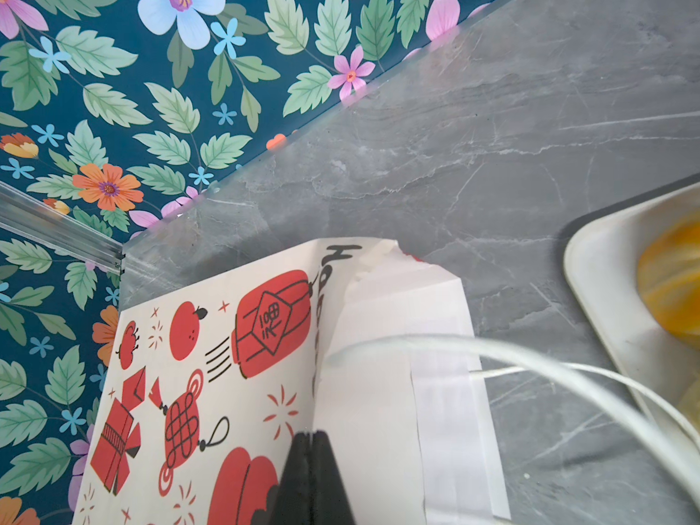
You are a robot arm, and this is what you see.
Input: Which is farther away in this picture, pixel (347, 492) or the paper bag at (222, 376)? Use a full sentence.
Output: Measured from the camera, the farther of pixel (347, 492) and the paper bag at (222, 376) is pixel (347, 492).
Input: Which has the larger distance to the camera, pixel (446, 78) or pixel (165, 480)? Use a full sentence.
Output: Of pixel (446, 78) and pixel (165, 480), the more distant from the viewpoint is pixel (446, 78).
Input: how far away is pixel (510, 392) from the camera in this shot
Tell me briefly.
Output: The camera sees pixel (510, 392) at a depth of 24.0 cm.
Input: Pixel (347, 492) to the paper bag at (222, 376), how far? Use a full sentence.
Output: From pixel (347, 492) to the paper bag at (222, 376) it is 10.4 cm.
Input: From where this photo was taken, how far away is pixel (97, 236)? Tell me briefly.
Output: In camera coordinates, pixel (97, 236) has a depth of 47.5 cm.
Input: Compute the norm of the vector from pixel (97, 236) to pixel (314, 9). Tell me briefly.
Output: Between pixel (97, 236) and pixel (314, 9), the distance is 45.6 cm.
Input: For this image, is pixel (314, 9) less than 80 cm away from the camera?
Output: yes
